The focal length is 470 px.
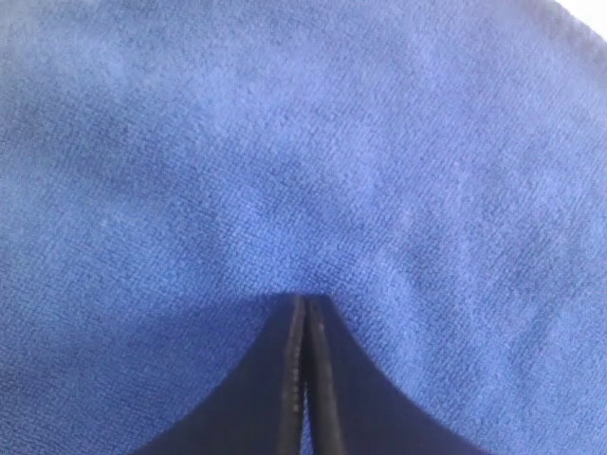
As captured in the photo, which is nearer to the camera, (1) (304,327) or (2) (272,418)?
(2) (272,418)

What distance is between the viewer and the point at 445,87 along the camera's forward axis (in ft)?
0.37

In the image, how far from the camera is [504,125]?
4.55 inches

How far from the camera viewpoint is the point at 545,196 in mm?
115

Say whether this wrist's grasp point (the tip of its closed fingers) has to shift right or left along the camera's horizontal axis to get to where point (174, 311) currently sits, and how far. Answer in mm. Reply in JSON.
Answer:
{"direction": "left", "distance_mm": 31}

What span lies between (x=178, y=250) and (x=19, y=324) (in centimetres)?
3.7

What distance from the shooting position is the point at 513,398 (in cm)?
11.3

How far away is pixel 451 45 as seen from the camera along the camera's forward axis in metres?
0.11

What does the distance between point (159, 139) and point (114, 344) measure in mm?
47

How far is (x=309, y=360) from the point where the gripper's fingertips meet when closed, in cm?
2.5

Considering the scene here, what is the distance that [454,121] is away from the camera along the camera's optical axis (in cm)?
11.4

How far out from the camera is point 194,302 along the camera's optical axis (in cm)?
10.7

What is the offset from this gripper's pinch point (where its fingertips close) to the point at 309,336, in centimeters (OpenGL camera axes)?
(0.0, 0.7, 2.4)

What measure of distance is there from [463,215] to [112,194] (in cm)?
8.3

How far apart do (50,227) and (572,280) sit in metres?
0.12

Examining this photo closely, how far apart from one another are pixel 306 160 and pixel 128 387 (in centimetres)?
6.6

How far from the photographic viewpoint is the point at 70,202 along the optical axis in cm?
10.6

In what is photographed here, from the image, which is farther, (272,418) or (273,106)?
(273,106)

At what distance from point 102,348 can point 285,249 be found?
0.152ft

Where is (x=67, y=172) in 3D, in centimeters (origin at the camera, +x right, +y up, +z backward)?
(-5.3, 0.8, -10.6)

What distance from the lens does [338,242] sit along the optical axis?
0.362 ft

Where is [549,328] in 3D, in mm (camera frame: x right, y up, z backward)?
(60, -30, -115)

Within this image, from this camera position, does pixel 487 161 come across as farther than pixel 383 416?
Yes

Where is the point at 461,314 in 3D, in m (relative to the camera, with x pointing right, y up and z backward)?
(0.038, -0.026, -0.111)
